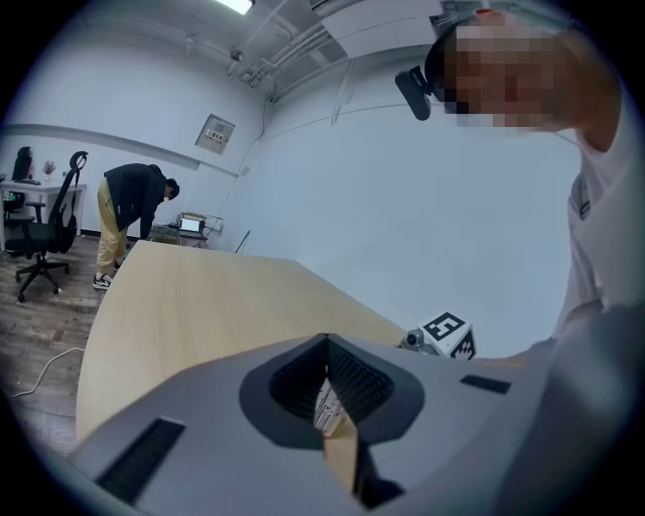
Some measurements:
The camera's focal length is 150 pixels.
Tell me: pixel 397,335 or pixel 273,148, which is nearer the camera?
pixel 397,335
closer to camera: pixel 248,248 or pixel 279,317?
Pixel 279,317 is nearer the lens.
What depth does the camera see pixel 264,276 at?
That's 70.7 centimetres.
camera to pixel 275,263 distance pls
I'd estimate 96.3 centimetres.
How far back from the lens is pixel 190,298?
34.6 centimetres, roughly.
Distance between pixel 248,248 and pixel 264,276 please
Approximately 128.2 centimetres.
